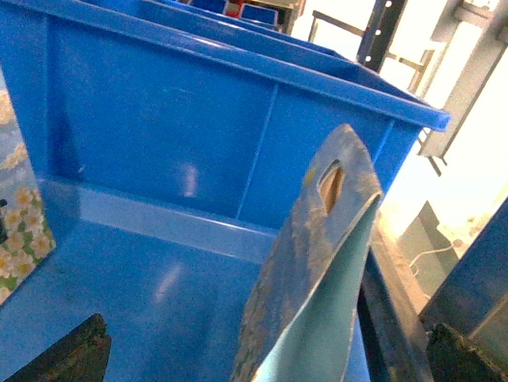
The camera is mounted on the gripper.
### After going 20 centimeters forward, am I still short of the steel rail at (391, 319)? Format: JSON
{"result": false}

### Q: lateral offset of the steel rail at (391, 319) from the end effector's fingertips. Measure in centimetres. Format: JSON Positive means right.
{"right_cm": 11.6}

